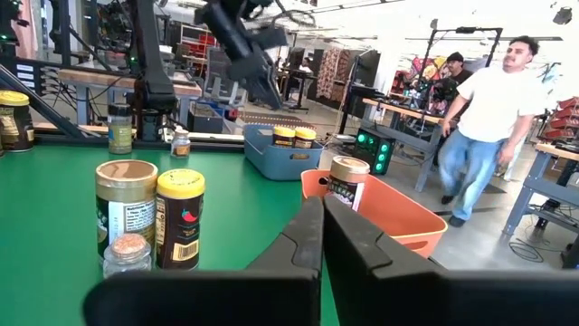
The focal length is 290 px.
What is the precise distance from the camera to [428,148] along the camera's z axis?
10.234 ft

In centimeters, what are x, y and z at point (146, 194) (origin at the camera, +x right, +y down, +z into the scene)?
(-15.1, 3.3, 31.0)

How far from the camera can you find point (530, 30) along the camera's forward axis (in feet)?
13.561

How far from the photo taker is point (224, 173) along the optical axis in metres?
0.662

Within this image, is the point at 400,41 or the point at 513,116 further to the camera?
the point at 400,41

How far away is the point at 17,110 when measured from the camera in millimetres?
557

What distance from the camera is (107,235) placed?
303 mm

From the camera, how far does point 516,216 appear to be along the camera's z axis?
2611 mm

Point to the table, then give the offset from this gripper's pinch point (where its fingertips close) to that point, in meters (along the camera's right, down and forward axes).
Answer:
[244, 213], offset (-0.086, 0.069, 0.396)

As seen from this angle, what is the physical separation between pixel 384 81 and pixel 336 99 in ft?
2.605

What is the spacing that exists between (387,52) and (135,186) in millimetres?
5023

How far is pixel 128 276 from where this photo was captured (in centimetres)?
3.5

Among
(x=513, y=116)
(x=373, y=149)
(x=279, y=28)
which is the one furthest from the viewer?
(x=373, y=149)

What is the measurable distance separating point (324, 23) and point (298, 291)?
5.409 meters

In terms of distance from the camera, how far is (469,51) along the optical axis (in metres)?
4.103

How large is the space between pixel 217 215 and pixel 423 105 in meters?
3.419

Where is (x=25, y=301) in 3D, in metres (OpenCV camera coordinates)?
(-0.248, 0.131, 0.275)

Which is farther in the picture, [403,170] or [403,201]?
[403,170]
